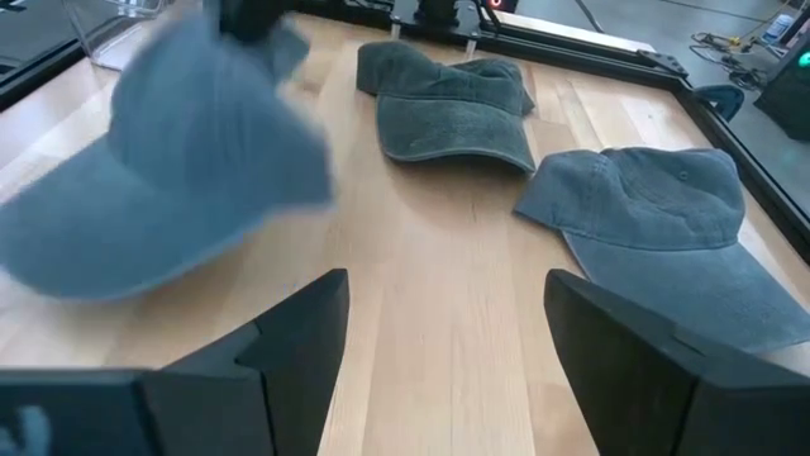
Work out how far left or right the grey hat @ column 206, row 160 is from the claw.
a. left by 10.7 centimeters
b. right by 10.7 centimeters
a. left by 10.7 centimeters
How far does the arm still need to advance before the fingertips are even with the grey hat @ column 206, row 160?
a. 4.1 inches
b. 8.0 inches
a. 4.1 inches
